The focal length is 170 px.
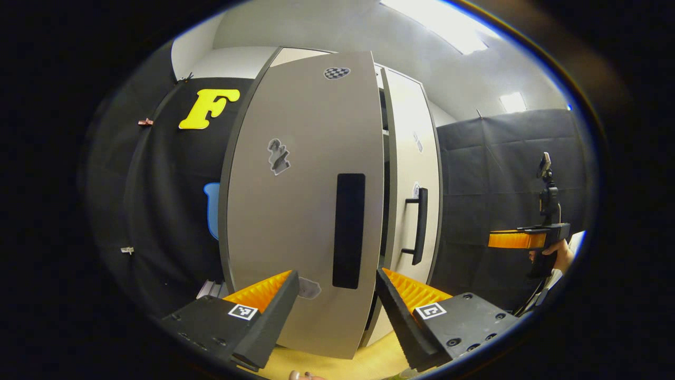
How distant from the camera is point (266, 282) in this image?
4.44 inches

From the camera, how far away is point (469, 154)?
2.886 ft

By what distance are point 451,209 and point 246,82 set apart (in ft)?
4.976

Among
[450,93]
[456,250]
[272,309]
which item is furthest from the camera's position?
[450,93]

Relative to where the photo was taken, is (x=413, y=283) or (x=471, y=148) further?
(x=471, y=148)

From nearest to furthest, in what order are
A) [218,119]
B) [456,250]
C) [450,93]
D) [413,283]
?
[413,283] < [218,119] < [456,250] < [450,93]

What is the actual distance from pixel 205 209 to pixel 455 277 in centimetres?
146.2

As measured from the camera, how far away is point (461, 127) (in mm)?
922

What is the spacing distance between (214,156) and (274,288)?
0.709 m

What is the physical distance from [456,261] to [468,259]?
8.1 centimetres

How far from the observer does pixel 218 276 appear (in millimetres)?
539

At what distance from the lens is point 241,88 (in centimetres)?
60.3

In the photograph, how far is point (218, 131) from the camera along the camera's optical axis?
1.865ft

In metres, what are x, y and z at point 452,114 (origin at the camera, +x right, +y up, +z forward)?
(1.526, 1.174, 1.626)

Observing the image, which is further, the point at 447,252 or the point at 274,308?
the point at 447,252

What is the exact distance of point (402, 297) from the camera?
8.9 cm

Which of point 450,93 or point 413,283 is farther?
point 450,93

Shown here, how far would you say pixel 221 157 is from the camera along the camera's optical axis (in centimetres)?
58.1

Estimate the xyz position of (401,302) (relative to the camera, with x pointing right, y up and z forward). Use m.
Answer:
(0.042, -0.081, 0.082)

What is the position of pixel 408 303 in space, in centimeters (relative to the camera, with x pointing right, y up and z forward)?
(4.6, -8.1, 7.9)

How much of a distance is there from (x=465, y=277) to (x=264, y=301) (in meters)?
1.220

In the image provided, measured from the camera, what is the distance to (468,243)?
2.622ft

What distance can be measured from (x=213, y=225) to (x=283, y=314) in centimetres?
67.6
